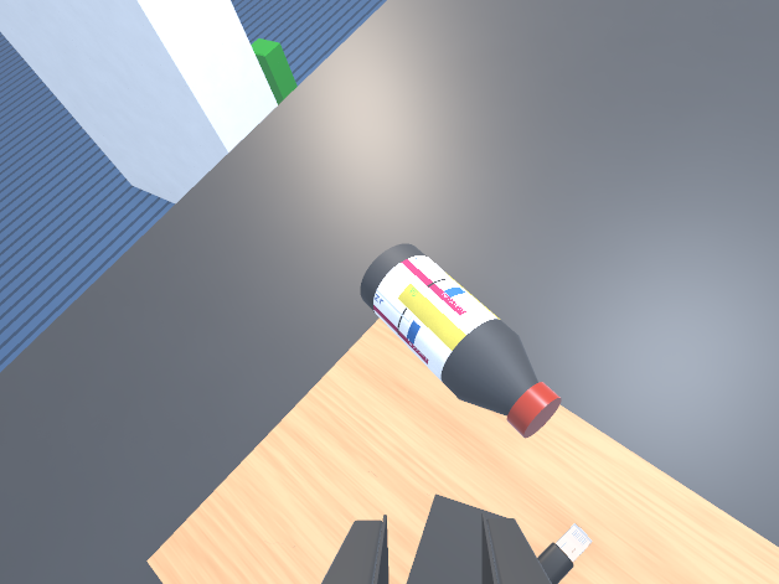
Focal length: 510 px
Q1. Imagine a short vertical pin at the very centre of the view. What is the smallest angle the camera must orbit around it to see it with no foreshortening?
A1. 53 deg

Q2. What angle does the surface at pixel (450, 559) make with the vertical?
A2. 90 deg

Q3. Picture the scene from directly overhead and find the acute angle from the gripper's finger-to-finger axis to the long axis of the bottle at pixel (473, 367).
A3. 51 deg

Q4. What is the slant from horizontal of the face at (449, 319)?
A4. 6 deg

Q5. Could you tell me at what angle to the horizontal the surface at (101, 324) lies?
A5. 0 deg

